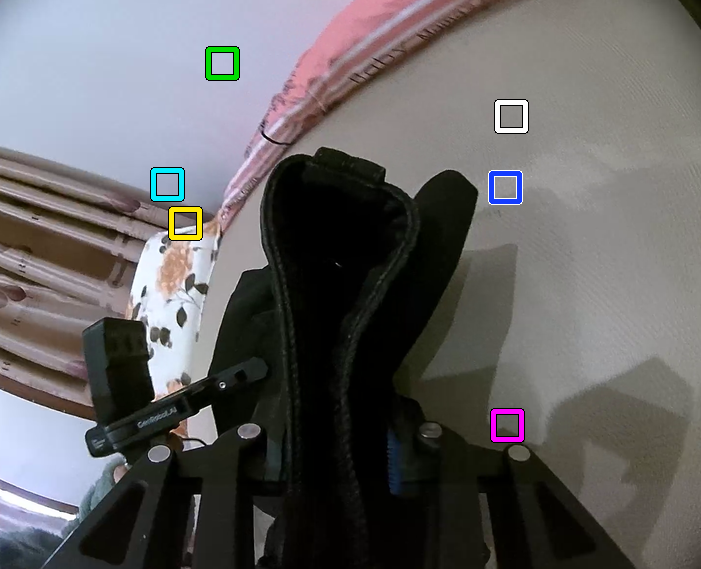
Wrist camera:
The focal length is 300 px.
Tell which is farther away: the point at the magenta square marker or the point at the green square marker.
the point at the green square marker
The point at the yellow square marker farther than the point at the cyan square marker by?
15.8 centimeters
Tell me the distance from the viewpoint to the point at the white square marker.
16.2 centimeters
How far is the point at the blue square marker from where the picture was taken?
15.7 centimeters
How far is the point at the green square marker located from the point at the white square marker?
63.0 centimeters
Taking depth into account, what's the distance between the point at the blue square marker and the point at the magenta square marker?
13.2 centimeters
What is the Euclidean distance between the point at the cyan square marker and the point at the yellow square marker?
20.4 centimeters
